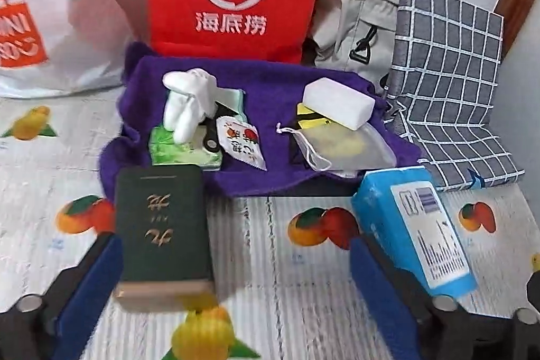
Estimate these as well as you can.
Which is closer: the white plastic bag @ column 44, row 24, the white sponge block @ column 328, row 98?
The white plastic bag
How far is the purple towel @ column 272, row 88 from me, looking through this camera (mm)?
About 471 millimetres
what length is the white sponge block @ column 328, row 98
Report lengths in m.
About 0.089 metres
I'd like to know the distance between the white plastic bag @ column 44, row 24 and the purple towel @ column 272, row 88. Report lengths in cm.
About 32.4 centimetres
